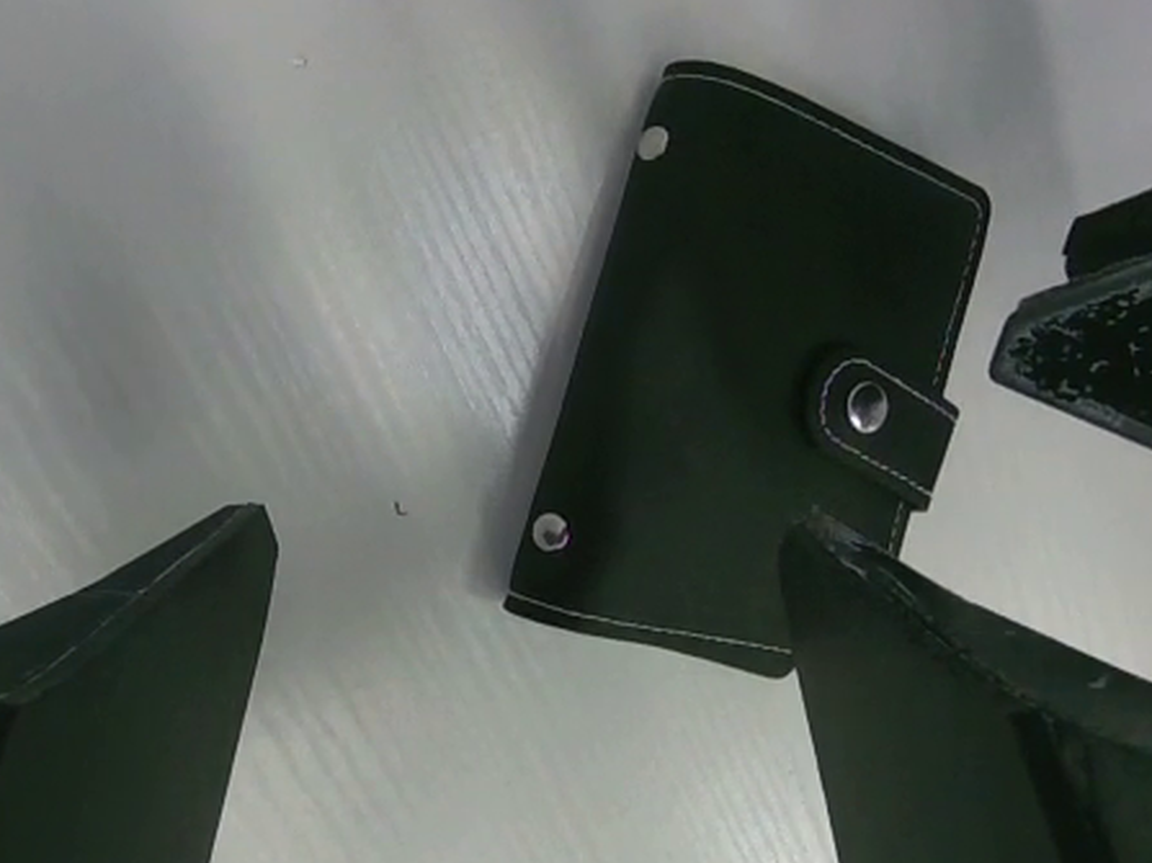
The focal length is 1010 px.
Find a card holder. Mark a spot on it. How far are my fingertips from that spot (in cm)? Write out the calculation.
Where the fingertips would meet: pixel (519, 541), depth ≈ 14.9 cm
Card holder: pixel (789, 266), depth ≈ 18.9 cm
Forward = object depth - fingertip depth = 18.9 - 14.9 = 4.0 cm
Right of the fingertips ≈ 5.1 cm
Down from the fingertips ≈ -4.6 cm
Distance = √(forward² + right² + down²) = √(4.0² + 5.1² + (-4.6)²) = 7.9 cm
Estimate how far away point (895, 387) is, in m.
0.196
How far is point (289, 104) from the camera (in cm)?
16.6
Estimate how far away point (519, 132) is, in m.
0.181
